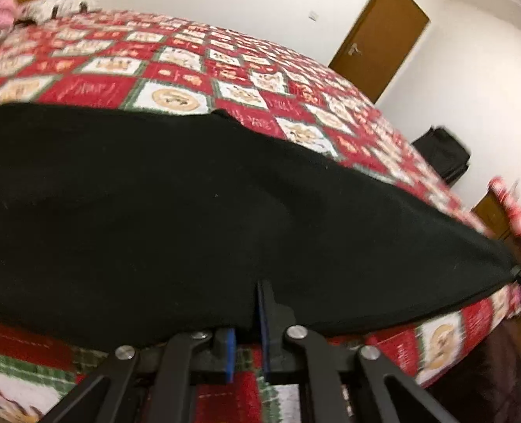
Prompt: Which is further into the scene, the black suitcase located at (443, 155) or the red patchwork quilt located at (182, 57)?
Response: black suitcase

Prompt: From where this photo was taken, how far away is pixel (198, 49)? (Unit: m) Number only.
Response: 0.431

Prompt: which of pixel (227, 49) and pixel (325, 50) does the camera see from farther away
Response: pixel (325, 50)

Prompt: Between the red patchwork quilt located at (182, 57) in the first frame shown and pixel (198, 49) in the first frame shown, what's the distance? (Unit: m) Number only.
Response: 0.126

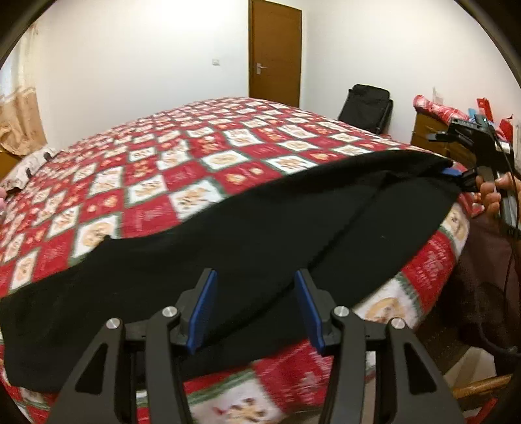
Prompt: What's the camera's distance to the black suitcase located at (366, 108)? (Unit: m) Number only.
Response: 1.670

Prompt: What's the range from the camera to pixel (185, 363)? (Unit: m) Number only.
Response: 0.122

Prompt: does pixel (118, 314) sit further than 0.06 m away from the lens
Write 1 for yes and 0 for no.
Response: 1

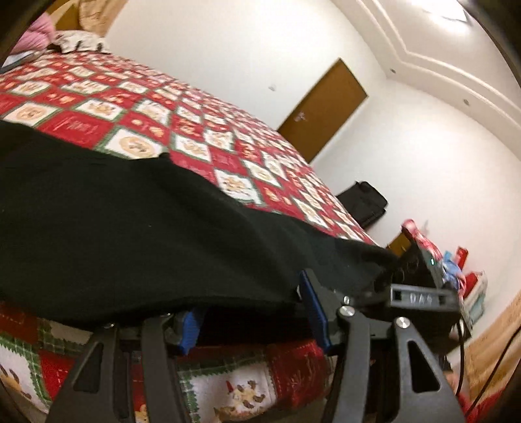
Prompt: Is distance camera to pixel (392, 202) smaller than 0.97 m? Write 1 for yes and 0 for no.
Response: 0

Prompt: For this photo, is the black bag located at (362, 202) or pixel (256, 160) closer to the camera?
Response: pixel (256, 160)

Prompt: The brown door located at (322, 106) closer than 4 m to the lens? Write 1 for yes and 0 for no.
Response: 1

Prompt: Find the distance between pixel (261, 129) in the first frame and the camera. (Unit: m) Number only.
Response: 0.250

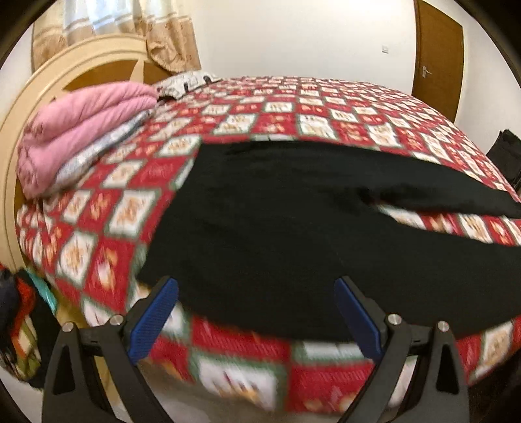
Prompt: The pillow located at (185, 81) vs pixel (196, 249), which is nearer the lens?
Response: pixel (196, 249)

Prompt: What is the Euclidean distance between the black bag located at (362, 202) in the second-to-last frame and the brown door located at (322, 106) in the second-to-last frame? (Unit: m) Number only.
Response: 1.449

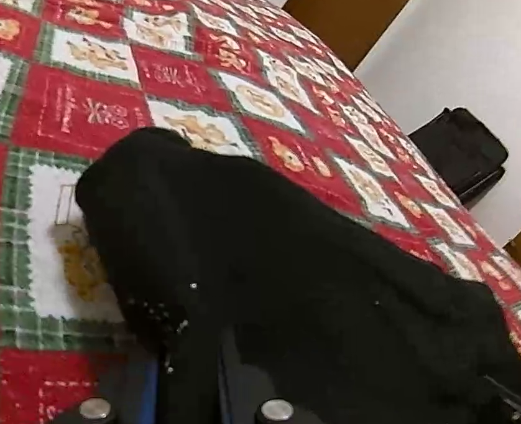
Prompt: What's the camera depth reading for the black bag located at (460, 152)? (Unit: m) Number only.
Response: 2.109

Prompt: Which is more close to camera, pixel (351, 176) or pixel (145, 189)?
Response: pixel (145, 189)

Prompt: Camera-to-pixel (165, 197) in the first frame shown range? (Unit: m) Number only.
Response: 0.124

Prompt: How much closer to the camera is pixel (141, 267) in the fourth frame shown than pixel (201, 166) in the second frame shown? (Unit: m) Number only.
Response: 0.184

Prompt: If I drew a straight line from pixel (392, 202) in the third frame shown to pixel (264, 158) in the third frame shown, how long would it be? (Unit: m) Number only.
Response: 2.131

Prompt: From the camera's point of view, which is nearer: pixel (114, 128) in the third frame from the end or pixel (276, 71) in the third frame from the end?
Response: pixel (114, 128) in the third frame from the end

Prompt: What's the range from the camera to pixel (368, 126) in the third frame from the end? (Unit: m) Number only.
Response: 2.351

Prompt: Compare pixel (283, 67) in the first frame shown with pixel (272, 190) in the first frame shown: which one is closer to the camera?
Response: pixel (272, 190) in the first frame shown

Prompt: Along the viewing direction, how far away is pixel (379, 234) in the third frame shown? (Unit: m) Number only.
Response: 2.018

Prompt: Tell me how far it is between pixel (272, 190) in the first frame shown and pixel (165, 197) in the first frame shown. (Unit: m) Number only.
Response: 0.072

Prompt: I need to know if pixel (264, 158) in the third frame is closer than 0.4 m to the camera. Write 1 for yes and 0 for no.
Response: 0

